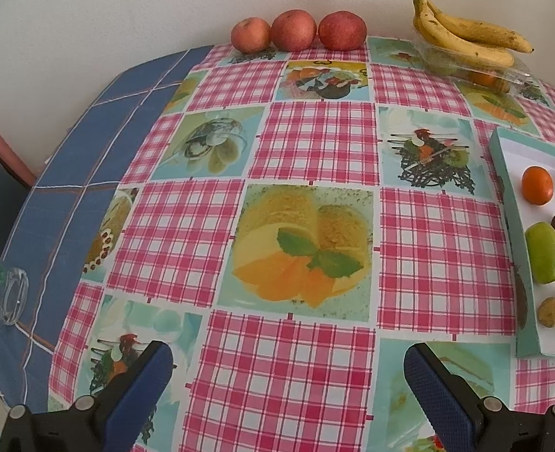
[request] In this image, which is closer: the spot at pixel (x=197, y=322) or the spot at pixel (x=459, y=126)? Use a full sentence.
[reply] Between the spot at pixel (x=459, y=126) and the spot at pixel (x=197, y=322), the nearer to the camera turns out to be the spot at pixel (x=197, y=322).
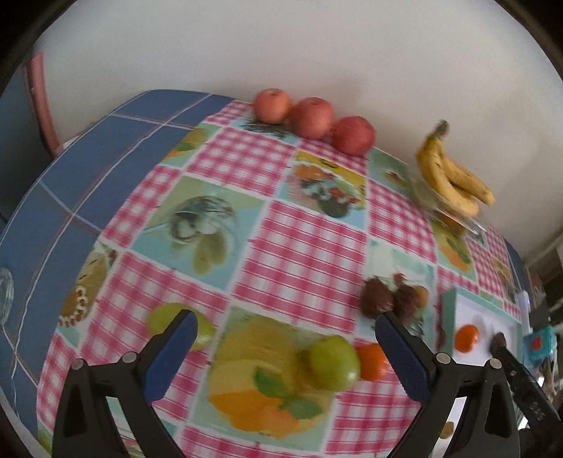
[request] In this image, which is closer: the spot at pixel (x=396, y=167) or the spot at pixel (x=369, y=389)? Use a full sentence.
[reply] Between the spot at pixel (x=369, y=389) and the spot at pixel (x=396, y=167), the nearer to the camera turns out to be the spot at pixel (x=369, y=389).
